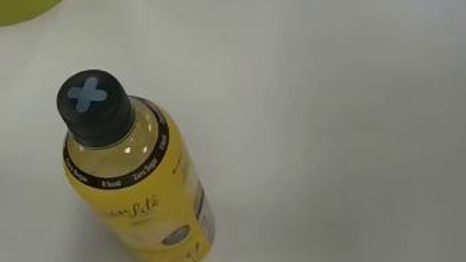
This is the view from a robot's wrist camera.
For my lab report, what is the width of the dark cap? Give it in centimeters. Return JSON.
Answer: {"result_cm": 2.9}
